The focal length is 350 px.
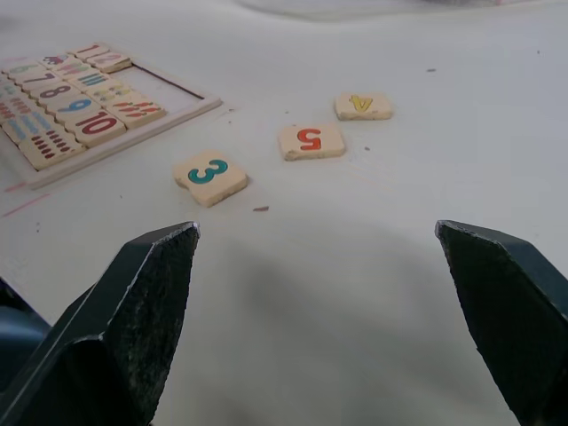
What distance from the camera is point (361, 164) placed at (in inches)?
7.39

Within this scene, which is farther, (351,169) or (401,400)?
(351,169)

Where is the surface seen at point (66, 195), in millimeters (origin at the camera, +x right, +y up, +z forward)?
(-114, 9, 180)

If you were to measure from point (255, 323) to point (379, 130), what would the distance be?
0.472 feet

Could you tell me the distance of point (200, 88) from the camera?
26.5cm

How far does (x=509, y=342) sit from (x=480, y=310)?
11 millimetres

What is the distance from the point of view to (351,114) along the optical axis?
8.70 inches

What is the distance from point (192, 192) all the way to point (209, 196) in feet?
0.035

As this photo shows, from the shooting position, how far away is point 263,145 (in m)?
0.205

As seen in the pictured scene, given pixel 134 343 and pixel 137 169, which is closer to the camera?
pixel 134 343

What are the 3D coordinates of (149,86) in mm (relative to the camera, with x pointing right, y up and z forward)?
(-106, 98, 270)

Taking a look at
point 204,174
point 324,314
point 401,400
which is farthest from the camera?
point 204,174

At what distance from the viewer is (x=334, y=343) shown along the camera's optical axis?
0.116 meters

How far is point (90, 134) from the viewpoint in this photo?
0.697 feet

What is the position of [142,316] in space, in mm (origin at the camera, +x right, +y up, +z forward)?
(-27, -20, 66)

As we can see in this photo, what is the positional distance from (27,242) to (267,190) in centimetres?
11.3

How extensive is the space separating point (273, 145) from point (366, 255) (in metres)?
0.093

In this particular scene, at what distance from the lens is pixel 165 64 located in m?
0.305

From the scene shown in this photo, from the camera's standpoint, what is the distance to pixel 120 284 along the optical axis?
64 mm

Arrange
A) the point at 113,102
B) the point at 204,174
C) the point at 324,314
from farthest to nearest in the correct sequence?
1. the point at 113,102
2. the point at 204,174
3. the point at 324,314

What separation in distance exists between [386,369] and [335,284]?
0.035m

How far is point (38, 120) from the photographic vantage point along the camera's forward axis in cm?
23.0

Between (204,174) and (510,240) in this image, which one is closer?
(510,240)
